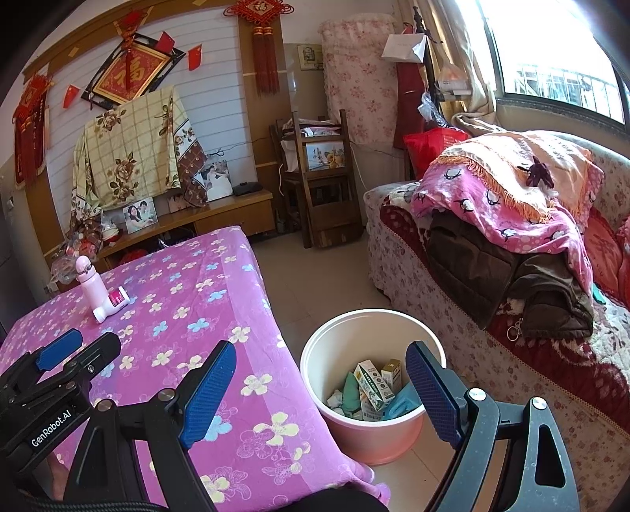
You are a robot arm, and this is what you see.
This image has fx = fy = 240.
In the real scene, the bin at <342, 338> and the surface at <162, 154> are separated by 164.4 cm, point to point.
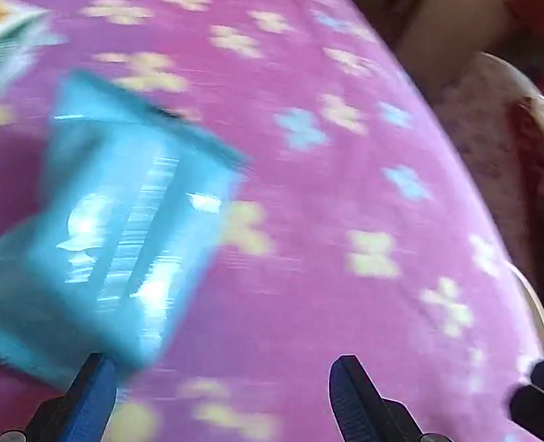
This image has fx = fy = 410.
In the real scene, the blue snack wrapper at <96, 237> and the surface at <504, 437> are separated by 27.7 cm, point to point.
